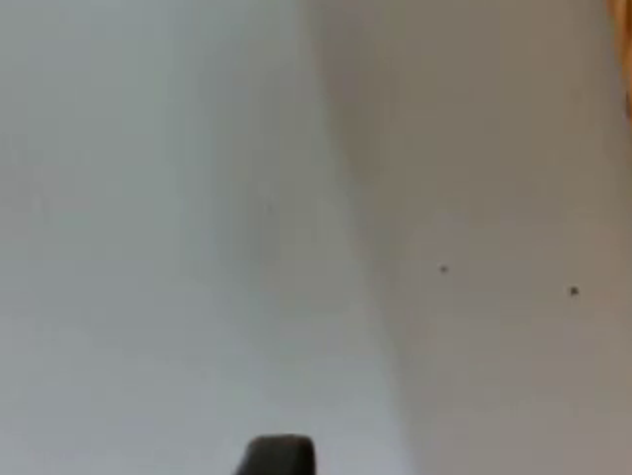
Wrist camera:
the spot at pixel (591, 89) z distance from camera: 18.5cm
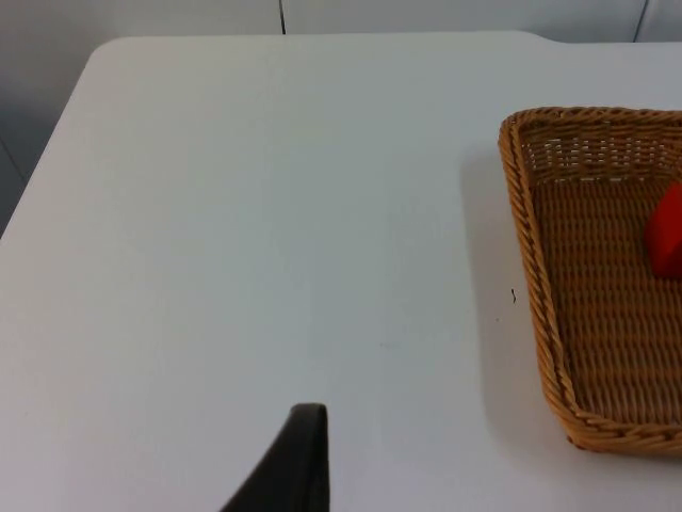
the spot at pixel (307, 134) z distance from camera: 62.7cm
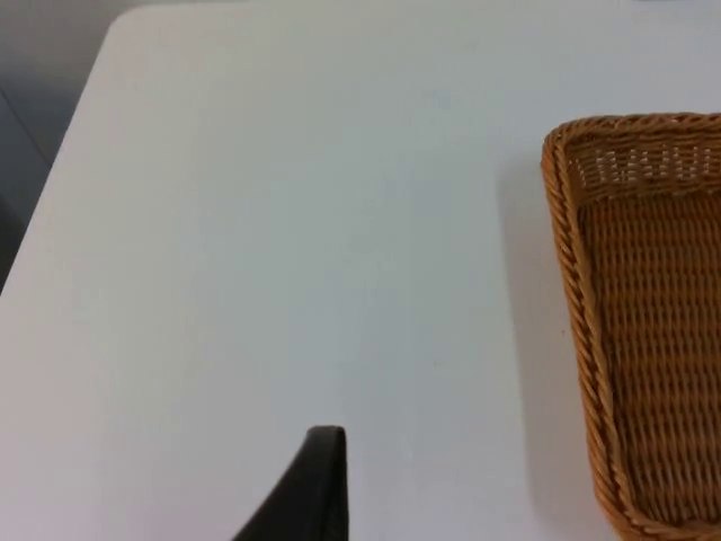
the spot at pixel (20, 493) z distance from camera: 42.0cm
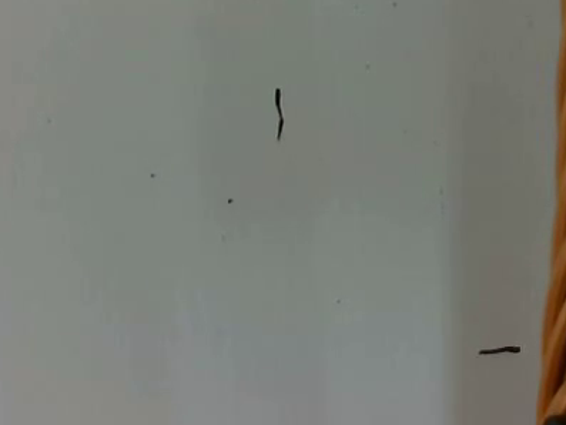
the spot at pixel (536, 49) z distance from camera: 25.5cm
